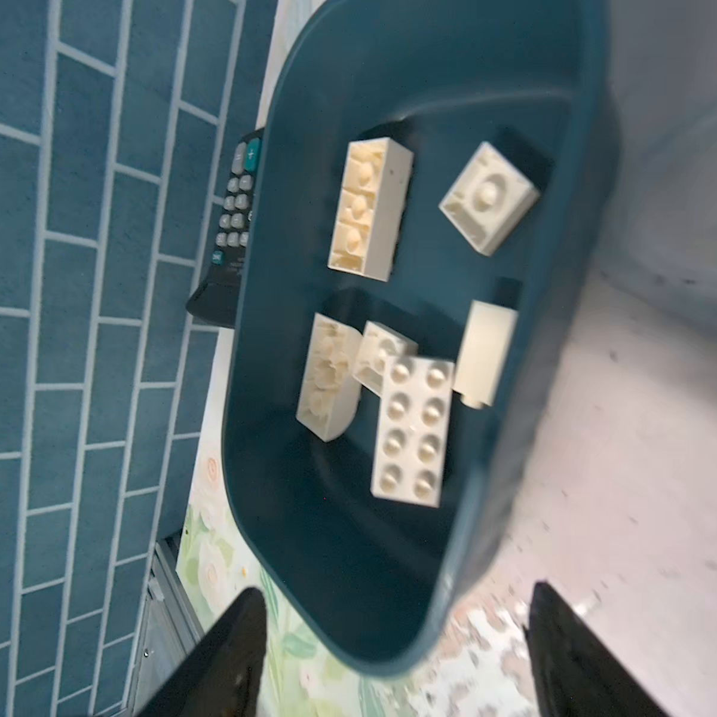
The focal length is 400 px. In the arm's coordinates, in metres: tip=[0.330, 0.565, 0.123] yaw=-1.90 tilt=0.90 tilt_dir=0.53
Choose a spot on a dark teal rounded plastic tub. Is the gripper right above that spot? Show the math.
Dark teal rounded plastic tub: at (441, 76)
Where the gripper would land: (555, 515)
Gap right in the picture ≈ -0.038 m
Gap up in the picture ≈ 0.185 m
Picture right, in the arm's axes = (cos(yaw), sin(yaw)) = (cos(-1.90), sin(-1.90)) = (-0.323, -0.946)
Picture up, in the arm's axes = (-sin(yaw), cos(yaw)) = (0.946, -0.323)
Move = gap right × picture right + gap up × picture up = -0.038 × (-0.323, -0.946) + 0.185 × (0.946, -0.323) = (0.187, -0.024) m
Goal = tip + move = (0.330, 0.565) + (0.187, -0.024) = (0.517, 0.541) m
Length of the move = √(0.187² + (-0.024)²) = 0.189 m
Lined up (within 0.02 m)? 0.189 ≥ 0.02, so no
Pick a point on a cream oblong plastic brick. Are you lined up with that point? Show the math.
Cream oblong plastic brick: at (377, 165)
Where the gripper would land: (555, 515)
Gap right in the picture ≈ -0.075 m
Gap up in the picture ≈ 0.157 m
Picture right, in the arm's axes = (cos(yaw), sin(yaw)) = (cos(-1.90), sin(-1.90)) = (-0.323, -0.946)
Picture up, in the arm's axes = (-sin(yaw), cos(yaw)) = (0.946, -0.323)
Move = gap right × picture right + gap up × picture up = -0.075 × (-0.323, -0.946) + 0.157 × (0.946, -0.323) = (0.173, 0.020) m
Goal = tip + move = (0.330, 0.565) + (0.173, 0.020) = (0.503, 0.585) m
Length of the move = √(0.173² + 0.020²) = 0.174 m
Lined up (within 0.02 m)? 0.174 ≥ 0.02, so no
